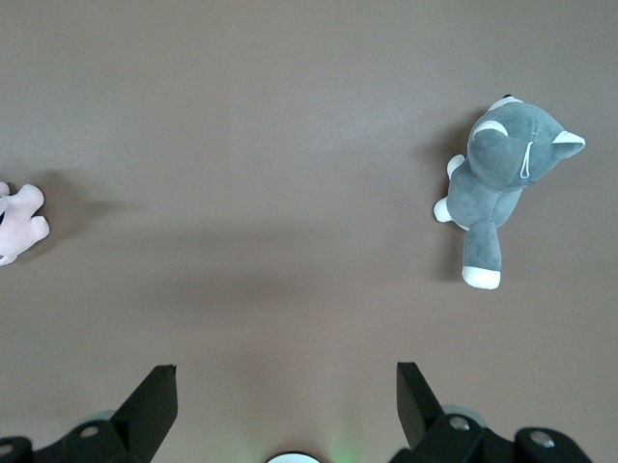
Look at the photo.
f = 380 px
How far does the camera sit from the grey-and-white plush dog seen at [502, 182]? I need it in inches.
19.7 inches.
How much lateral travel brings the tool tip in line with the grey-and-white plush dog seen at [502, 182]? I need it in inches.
Right 10.7 inches.
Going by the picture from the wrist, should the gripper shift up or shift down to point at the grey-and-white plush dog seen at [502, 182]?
Up.
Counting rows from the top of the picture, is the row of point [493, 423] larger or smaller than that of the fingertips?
Larger.
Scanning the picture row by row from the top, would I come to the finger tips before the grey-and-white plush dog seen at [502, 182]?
No.
